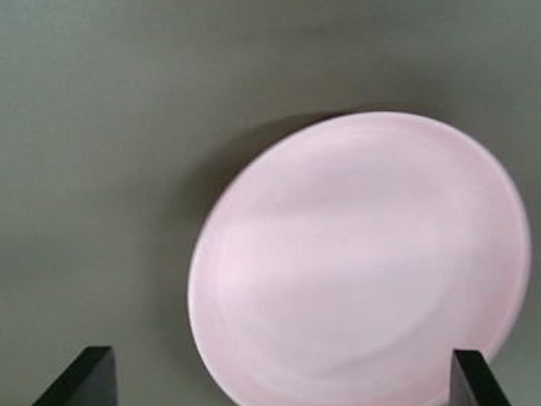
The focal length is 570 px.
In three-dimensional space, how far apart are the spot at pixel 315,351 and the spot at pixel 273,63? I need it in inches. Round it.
7 inches

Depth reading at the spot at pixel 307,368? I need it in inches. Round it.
14 inches

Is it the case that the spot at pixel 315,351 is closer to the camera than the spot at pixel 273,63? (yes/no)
no

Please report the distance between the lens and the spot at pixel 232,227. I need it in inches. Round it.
12 inches

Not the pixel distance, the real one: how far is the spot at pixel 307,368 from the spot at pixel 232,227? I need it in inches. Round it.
4 inches

